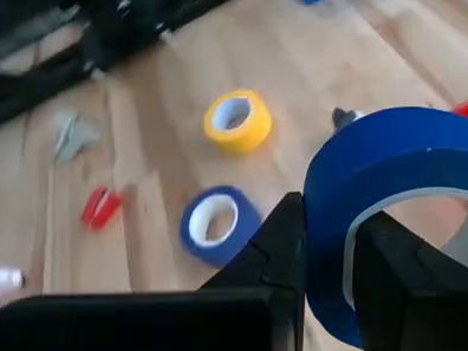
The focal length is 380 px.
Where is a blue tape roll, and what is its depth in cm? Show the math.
Position in the image: (220, 199)
Endpoints: (189, 252), (245, 196)
Size in the image = sqrt((245 - 189)**2 + (252 - 196)**2) = 79 px
Real size ~ 6.0 cm
Depth = focal length * real size / size in the image = 380 * 6.0 / 79 = 28.9 cm
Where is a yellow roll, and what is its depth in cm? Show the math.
Position in the image: (235, 117)
Endpoints: (213, 141), (262, 102)
Size in the image = sqrt((262 - 213)**2 + (141 - 102)**2) = 63 px
Real size ~ 6.0 cm
Depth = focal length * real size / size in the image = 380 * 6.0 / 63 = 36.2 cm
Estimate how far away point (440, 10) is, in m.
0.390
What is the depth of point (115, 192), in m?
0.386
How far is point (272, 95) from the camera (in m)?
0.398
